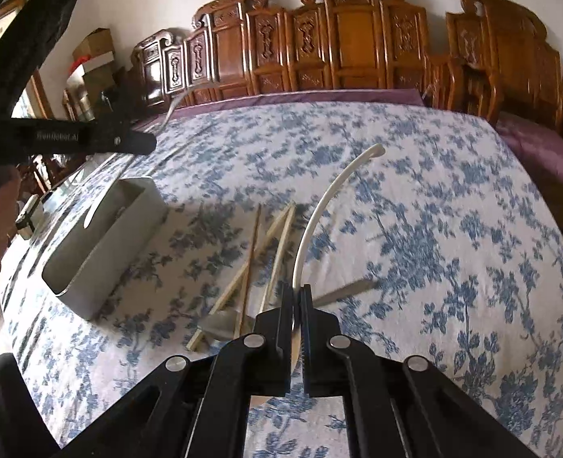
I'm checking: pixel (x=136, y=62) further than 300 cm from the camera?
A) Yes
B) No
B
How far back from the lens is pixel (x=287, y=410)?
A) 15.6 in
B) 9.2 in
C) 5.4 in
C
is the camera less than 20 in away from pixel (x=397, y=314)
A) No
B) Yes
B
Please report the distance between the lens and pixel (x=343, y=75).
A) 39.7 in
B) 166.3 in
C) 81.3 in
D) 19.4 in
A
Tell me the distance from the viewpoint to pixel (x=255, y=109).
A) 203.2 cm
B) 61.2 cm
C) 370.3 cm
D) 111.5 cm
B
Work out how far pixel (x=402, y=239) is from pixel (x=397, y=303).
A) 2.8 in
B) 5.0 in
A
